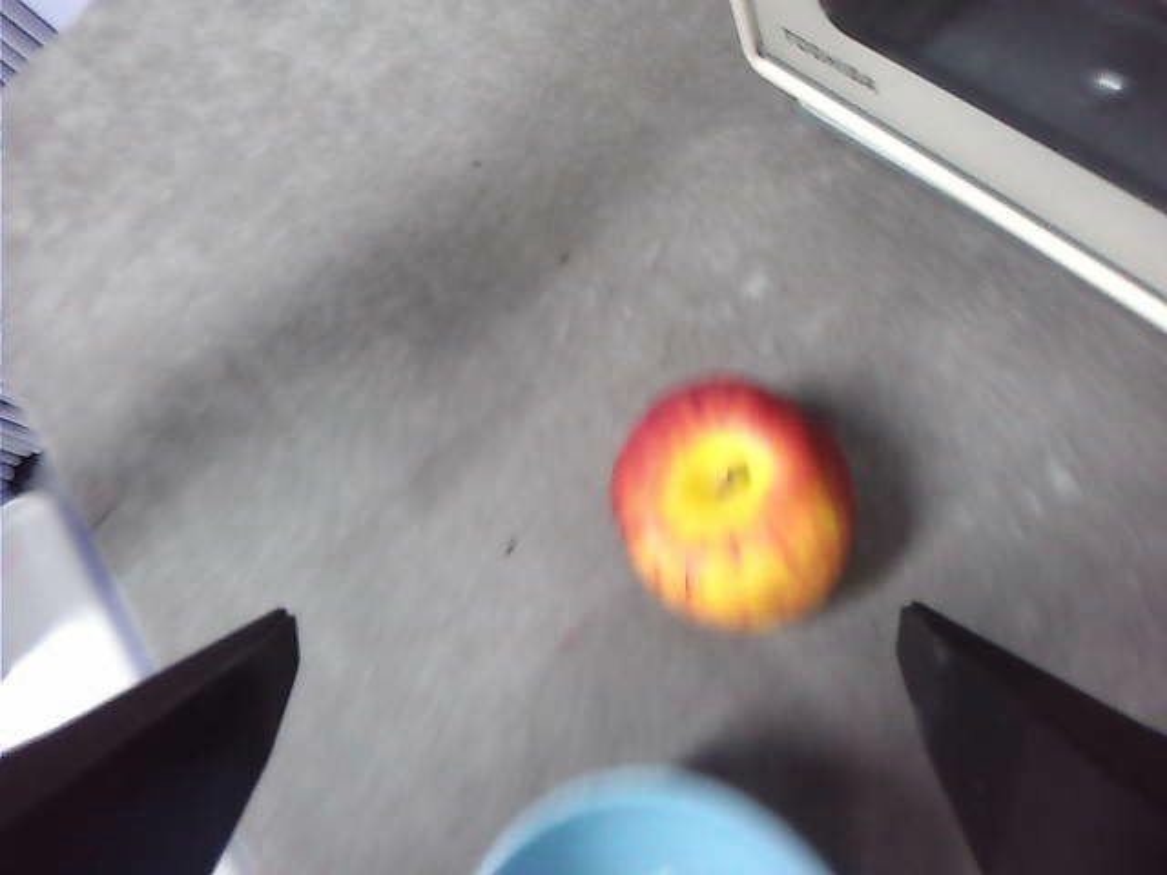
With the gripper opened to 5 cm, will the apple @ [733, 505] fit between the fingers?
No.
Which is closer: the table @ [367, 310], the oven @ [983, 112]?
oven
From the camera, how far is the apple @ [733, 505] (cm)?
23
